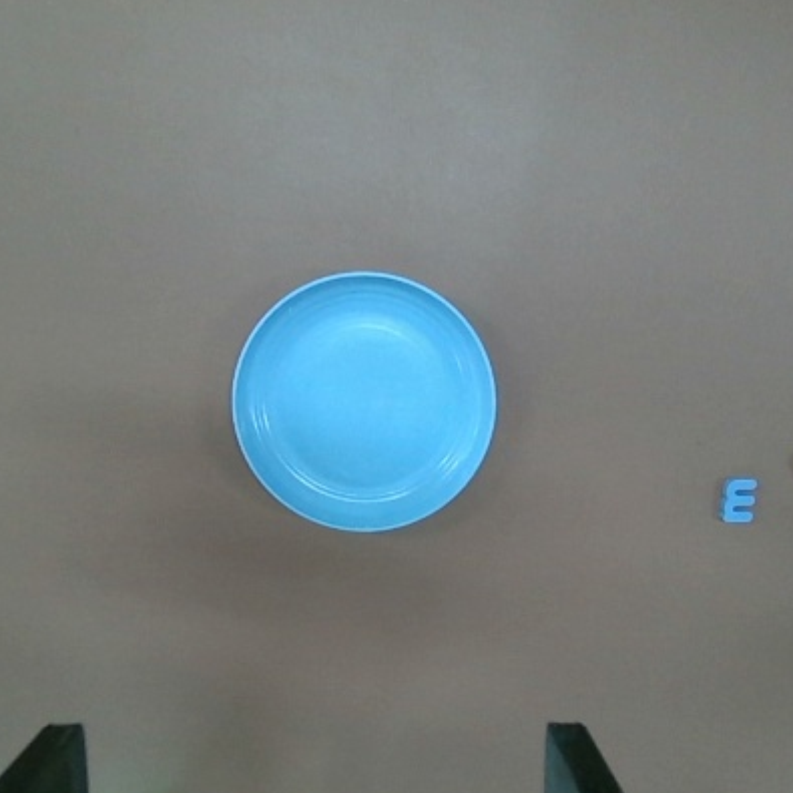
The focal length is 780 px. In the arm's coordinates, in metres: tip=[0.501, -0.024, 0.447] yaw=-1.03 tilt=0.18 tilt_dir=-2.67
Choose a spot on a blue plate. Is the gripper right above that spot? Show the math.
Blue plate: at (364, 388)
Where the gripper would land: (360, 375)
Error right in the image ≈ 0.003 m
Error up in the image ≈ -0.011 m
Image right, in the arm's axes = (cos(yaw), sin(yaw)) = (cos(-1.03), sin(-1.03)) = (0.515, -0.857)
Image up, in the arm's axes = (-sin(yaw), cos(yaw)) = (0.857, 0.515)
Move = error right * image right + error up * image up = 0.003 * (0.515, -0.857) + (-0.011) * (0.857, 0.515) = (-0.008, -0.008) m
New position = tip + move = (0.501, -0.024) + (-0.008, -0.008) = (0.493, -0.032) m
Length of the move = sqrt((-0.008)^2 + (-0.008)^2) = 0.011 m
Lined up (within 0.02 m)? 0.011 < 0.02, so yes
